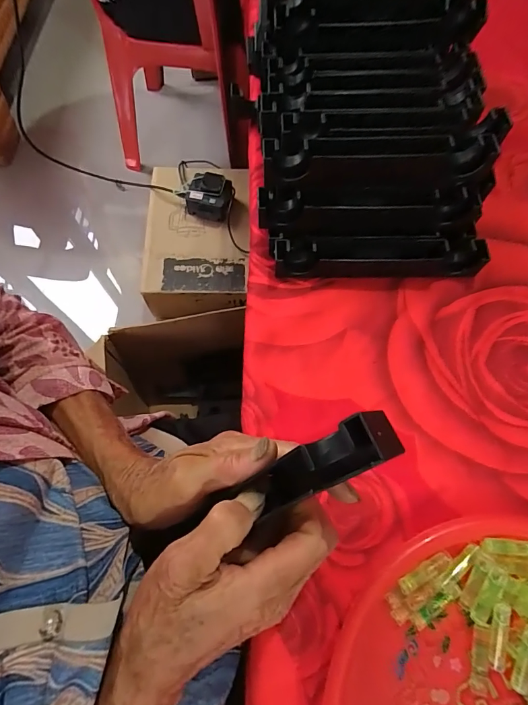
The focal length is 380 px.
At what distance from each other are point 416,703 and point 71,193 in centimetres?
143.3

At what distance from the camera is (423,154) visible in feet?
1.097

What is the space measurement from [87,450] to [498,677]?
1.041ft

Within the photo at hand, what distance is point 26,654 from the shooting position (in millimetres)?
190

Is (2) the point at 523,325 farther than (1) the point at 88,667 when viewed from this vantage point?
Yes

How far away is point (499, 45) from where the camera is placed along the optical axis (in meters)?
0.539

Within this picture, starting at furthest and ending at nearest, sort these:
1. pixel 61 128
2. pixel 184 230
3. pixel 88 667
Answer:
pixel 61 128, pixel 184 230, pixel 88 667

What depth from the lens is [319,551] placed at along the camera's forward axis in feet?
0.677

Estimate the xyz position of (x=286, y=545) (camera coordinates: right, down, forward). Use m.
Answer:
(0.012, 0.104, 0.206)

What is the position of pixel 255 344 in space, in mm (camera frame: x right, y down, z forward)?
(-8, -7, 360)

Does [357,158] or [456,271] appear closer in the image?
[357,158]

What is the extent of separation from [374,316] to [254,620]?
0.884 ft

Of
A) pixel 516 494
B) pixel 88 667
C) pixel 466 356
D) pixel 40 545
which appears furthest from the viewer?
pixel 466 356

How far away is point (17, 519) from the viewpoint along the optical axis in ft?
0.634

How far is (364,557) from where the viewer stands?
282 mm

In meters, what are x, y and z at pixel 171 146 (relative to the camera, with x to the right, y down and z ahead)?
(-0.347, -0.771, 1.435)

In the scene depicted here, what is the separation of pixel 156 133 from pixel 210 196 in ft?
2.765

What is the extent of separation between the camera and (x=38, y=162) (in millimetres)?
1106

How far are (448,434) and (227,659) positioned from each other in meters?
0.243

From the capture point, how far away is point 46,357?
312mm

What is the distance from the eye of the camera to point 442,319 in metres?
0.365

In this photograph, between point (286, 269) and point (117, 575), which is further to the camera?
point (286, 269)

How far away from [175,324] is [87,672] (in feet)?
1.801
